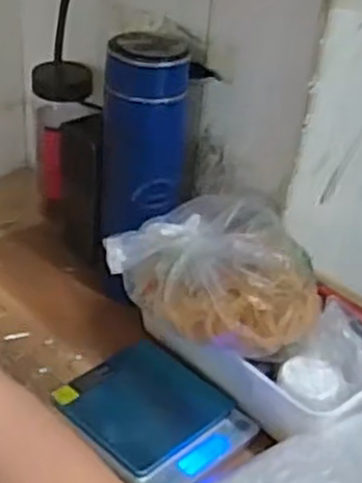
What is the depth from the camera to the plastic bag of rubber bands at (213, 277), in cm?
57.9
